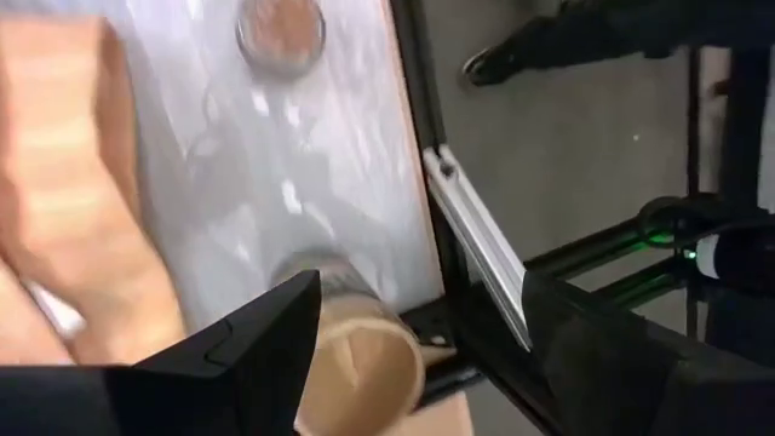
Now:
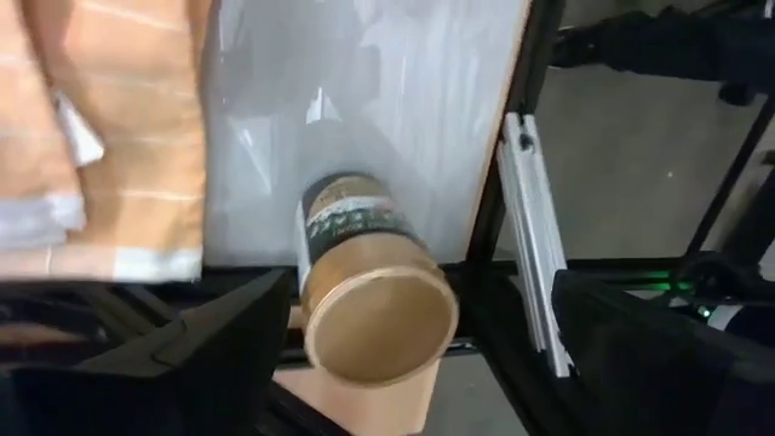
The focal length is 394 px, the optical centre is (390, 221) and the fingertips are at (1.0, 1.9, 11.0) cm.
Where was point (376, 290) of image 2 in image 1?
[336, 352]
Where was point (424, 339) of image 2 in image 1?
[391, 388]
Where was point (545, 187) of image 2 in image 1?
[479, 203]
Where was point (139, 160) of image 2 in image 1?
[117, 314]
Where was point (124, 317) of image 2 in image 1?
out of view
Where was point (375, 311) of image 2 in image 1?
[343, 371]
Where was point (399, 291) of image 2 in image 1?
[353, 346]
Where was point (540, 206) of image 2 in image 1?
[481, 221]
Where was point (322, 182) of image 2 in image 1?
[283, 269]
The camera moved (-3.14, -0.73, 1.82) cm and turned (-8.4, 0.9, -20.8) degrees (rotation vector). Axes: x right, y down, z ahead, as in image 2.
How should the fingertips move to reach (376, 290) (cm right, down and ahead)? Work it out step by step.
In image 1: (336, 352)
Lens distortion: small
Corrected for the turn = (336, 352) rotated by (8.4, -0.9, 20.8) degrees = (300, 264)
Parallax in x = 300 - 376 = -76 px
Pixels from centre = 300 - 390 = -90 px
Depth = (focal length * move right - pixels from centre * move ahead) / parallax = (394 * (-3.14) - (-90) * 1.82) / (-76) = (-1237.16 - (-163.8)) / (-76) = -1073.36 / (-76) = 14.1 cm
Right of the camera = (x - centre x) * depth / focal length = (376 - 390) * 14.1 / 394 = -0.5 cm
Down from the camera = (y - centre y) * depth / focal length = (290 - 221) * 14.1 / 394 = 2.5 cm
Offset = (right, down, depth) - fingertips = (-0.5, 2.5, 14.1) - (1.0, 1.9, 11.0) = (-1.5, 0.6, 3.1) cm
Between the fingers? no
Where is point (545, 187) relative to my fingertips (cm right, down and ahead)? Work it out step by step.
In image 1: (479, 203)
Lens distortion: small
Corrected for the turn = (479, 203) rotated by (8.4, -0.9, 20.8) degrees = (485, 178)
Parallax in x = 485 - 545 = -60 px
Pixels from centre = 485 - 390 = 95 px
Depth = (focal length * move right - pixels from centre * move ahead) / parallax = (394 * (-3.14) - 95 * 1.82) / (-60) = (-1237.16 - 172.9) / (-60) = -1410.06 / (-60) = 23.5 cm
Right of the camera = (x - centre x) * depth / focal length = (545 - 390) * 23.5 / 394 = 9.2 cm
Down from the camera = (y - centre y) * depth / focal length = (187 - 221) * 23.5 / 394 = -2.0 cm
Offset = (right, down, depth) - fingertips = (9.2, -2.0, 23.5) - (1.0, 1.9, 11.0) = (8.2, -3.9, 12.5) cm
Between the fingers? no
